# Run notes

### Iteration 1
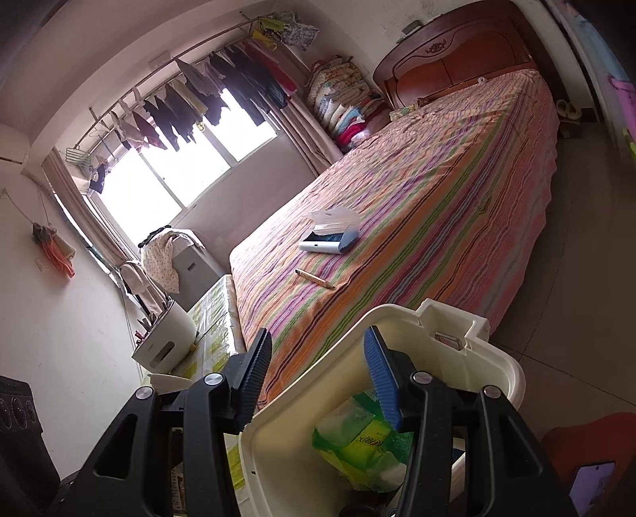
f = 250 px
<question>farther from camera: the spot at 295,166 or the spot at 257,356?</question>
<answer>The spot at 295,166.</answer>
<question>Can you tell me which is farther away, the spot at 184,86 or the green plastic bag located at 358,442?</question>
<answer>The spot at 184,86.</answer>
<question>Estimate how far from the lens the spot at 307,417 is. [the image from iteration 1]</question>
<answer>8.8 inches.</answer>
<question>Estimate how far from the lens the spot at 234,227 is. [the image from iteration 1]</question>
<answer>103.9 inches.</answer>

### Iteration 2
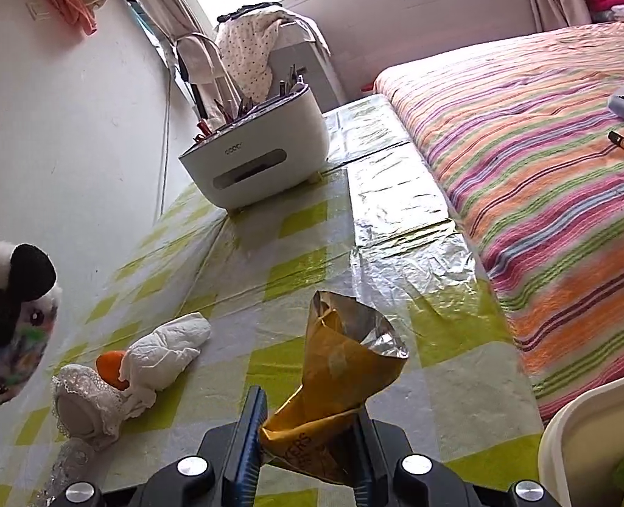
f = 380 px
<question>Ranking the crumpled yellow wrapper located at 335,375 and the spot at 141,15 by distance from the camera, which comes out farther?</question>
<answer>The spot at 141,15.</answer>
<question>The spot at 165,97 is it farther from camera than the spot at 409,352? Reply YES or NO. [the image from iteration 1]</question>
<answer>YES.</answer>
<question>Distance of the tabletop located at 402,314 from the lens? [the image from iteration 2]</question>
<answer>8.8 inches.</answer>
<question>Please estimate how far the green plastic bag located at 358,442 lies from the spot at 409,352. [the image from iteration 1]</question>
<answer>4.3 inches.</answer>
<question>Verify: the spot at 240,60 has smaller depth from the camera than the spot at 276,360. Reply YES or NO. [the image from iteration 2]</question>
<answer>NO.</answer>
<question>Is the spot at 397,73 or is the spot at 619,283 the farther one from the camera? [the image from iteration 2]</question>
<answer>The spot at 397,73.</answer>
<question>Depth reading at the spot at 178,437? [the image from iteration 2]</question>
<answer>8.4 inches.</answer>
